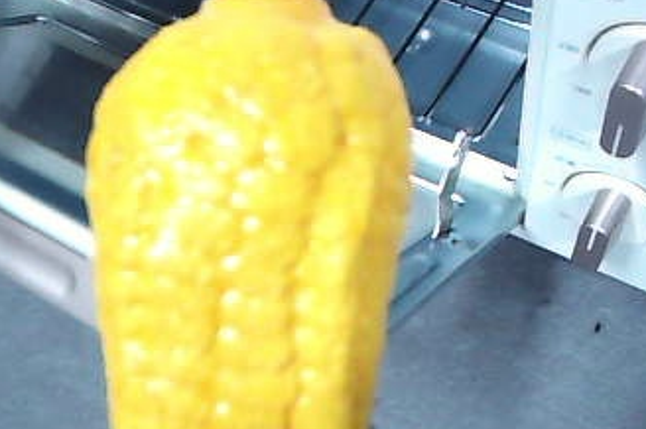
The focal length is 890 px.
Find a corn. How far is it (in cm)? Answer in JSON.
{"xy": [247, 150], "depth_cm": 8.6}
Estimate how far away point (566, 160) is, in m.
0.304
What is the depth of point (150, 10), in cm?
43.5
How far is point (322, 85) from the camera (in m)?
0.089
